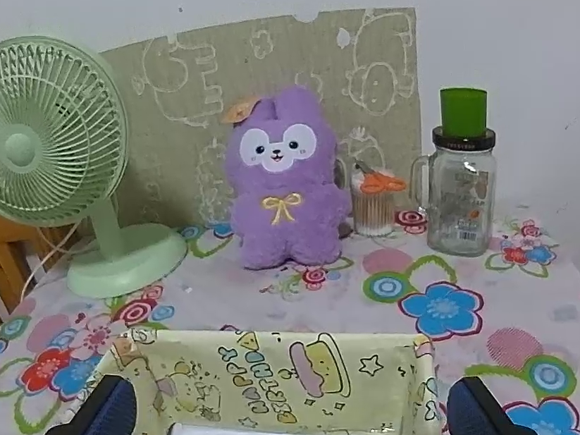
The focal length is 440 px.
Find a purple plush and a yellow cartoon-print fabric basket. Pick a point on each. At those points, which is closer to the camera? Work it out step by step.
Purple plush: pixel (287, 211), depth: about 48.0 cm
Yellow cartoon-print fabric basket: pixel (370, 386), depth: about 24.9 cm
Compare the depths: 24.9 < 48.0
Closer to the camera: yellow cartoon-print fabric basket
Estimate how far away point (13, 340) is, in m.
0.440
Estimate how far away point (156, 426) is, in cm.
28.1
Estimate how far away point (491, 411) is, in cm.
9.2
